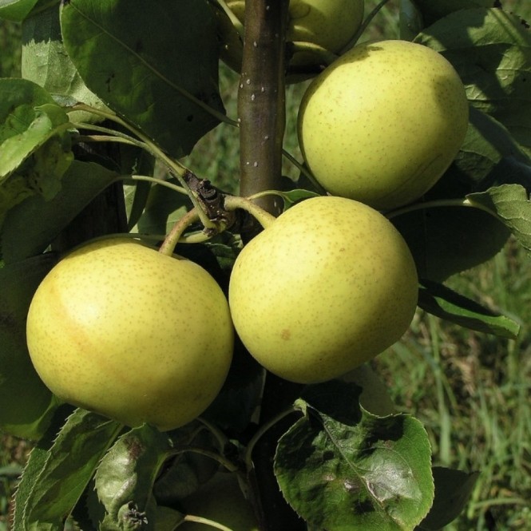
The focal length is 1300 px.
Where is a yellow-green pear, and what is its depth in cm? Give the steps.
Location: (132, 334)
Edge pixels: (34, 297), (227, 370)
Span in the image = √((227 − 34)² + (370 − 297)²) = 206 px
Physical span ≈ 7.0 cm
Distance from the camera = focal length × physical span / span in the image = 1300 × 7.0 / 206 = 44.2 cm
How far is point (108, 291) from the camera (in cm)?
43.7
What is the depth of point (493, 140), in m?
0.520
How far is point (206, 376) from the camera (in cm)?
44.8
